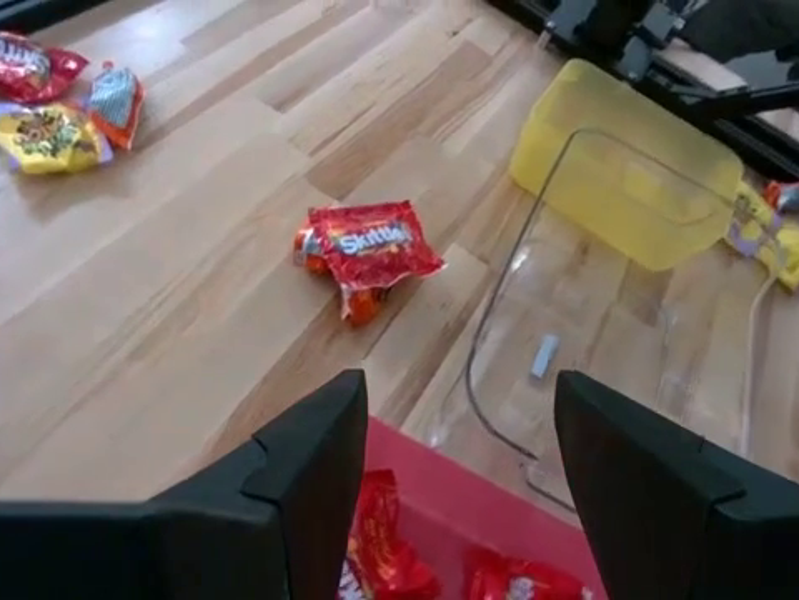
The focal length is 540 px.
Question: Horizontal direction for moving the red candy packet located at <24, 72> to the top red packet located at <372, 239>? (left/right)
Answer: right

Question: Does the top red packet located at <372, 239> have a width larger than 0.11 m? Return a boolean.
Answer: False

Question: Which way does the red candy packet located at <24, 72> have to go in the picture to reach the top red packet located at <372, 239>? Up or down?
Answer: down

